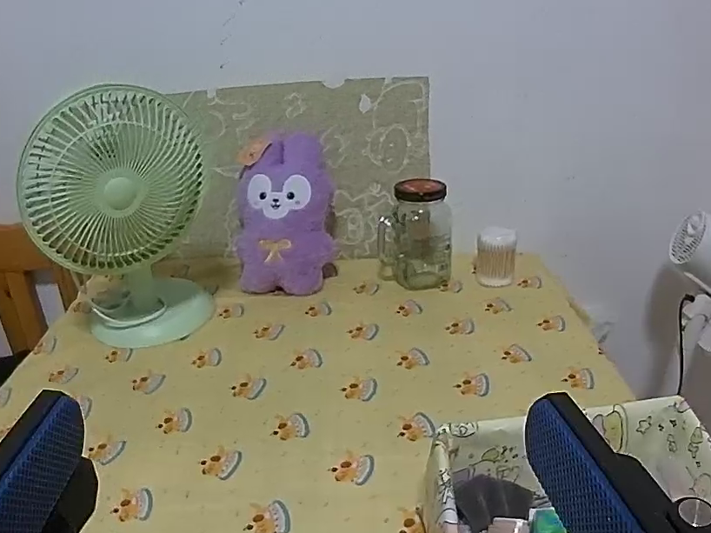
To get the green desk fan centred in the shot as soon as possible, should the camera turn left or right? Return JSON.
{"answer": "left"}

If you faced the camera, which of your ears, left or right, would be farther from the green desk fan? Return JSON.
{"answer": "left"}

